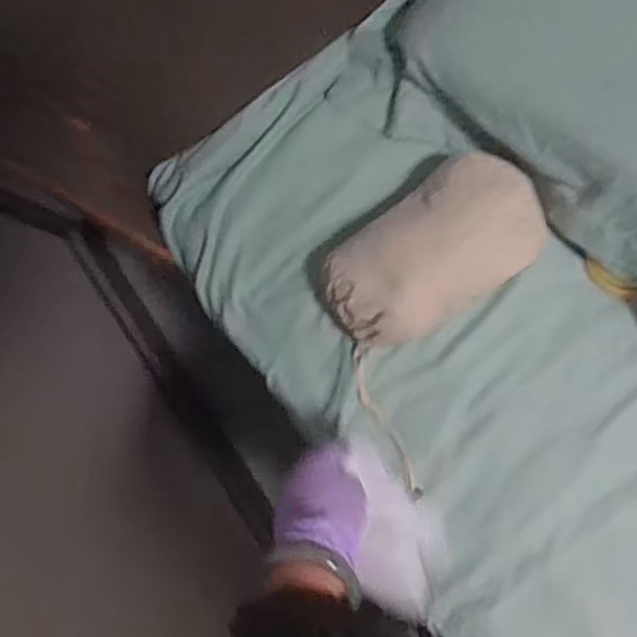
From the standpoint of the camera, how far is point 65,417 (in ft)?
2.861

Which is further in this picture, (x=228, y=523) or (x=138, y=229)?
(x=228, y=523)

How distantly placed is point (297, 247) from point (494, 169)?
22.2cm

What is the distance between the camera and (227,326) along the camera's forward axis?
0.714 metres

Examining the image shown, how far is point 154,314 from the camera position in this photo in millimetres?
1180

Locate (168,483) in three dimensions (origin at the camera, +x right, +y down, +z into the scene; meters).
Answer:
(-0.229, 0.252, 1.002)

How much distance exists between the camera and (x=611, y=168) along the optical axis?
551 mm

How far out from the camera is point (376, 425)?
65.6 cm

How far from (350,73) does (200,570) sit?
2.453ft

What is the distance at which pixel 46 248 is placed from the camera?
0.933 m

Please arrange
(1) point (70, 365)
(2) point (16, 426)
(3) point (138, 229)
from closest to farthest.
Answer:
(3) point (138, 229)
(2) point (16, 426)
(1) point (70, 365)

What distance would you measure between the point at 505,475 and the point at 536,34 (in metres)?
0.399

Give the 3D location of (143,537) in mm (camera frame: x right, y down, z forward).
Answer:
(-250, 314, 938)

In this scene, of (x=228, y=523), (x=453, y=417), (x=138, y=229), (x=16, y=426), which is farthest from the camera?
(x=228, y=523)

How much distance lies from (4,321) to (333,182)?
1.507ft

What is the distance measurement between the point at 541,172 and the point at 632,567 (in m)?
0.376

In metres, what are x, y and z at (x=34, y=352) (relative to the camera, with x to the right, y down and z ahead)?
(-0.372, 0.045, 0.857)

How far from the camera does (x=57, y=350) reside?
2.928ft

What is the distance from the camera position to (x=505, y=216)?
1.956 feet

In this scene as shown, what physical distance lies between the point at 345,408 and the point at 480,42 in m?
0.365

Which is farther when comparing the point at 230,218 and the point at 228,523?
the point at 228,523

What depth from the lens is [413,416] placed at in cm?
64.6

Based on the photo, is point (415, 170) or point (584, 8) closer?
point (584, 8)
